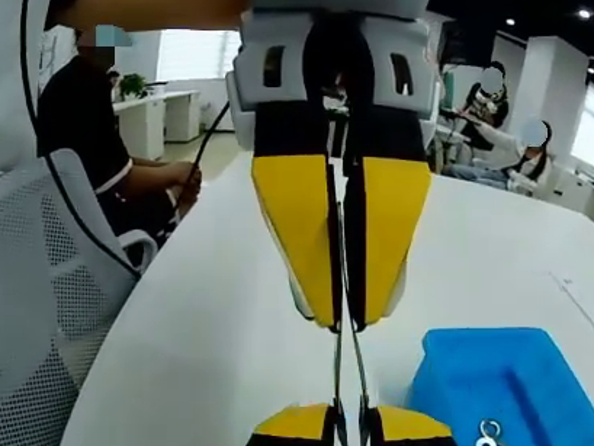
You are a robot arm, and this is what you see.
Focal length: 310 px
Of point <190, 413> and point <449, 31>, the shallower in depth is point <190, 413>.
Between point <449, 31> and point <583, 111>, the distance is 359.8 cm.
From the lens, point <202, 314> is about 25.7 cm away.
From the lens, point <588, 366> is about 19.0 cm away.
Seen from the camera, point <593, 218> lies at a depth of 191.9 cm.
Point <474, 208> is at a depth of 57.4 cm.
